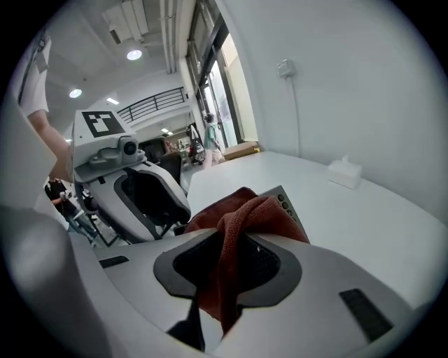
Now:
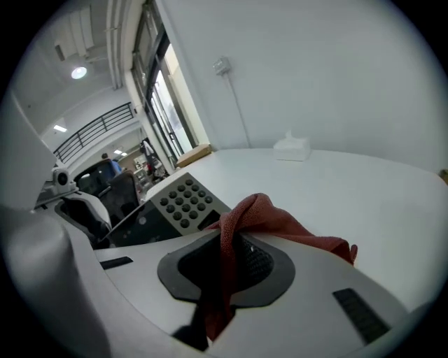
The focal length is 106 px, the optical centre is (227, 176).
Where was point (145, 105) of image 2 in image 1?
[197, 92]
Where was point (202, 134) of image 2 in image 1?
[252, 131]
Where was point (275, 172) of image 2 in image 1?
[323, 192]
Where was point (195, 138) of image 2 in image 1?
[242, 132]
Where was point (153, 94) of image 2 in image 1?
[207, 82]
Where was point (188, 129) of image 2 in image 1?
[237, 122]
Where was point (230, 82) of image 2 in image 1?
[293, 87]
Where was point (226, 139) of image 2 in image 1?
[276, 142]
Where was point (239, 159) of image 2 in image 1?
[289, 168]
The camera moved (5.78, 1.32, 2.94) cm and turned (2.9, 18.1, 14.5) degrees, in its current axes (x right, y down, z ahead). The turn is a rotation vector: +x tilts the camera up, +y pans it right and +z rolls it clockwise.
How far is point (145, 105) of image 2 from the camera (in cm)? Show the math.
Match in image 1: (197, 92)
Lens distortion: too large to triangulate
Depth ≈ 253.5 cm
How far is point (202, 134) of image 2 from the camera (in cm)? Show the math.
Match in image 1: (252, 131)
Lens distortion: small
Without the rotation = (252, 131) rotated by (-2.9, -18.1, -14.5) degrees = (207, 137)
Disparity in x = 207 − 202 = 5 px, too small to triangulate
Depth ≈ 147.3 cm
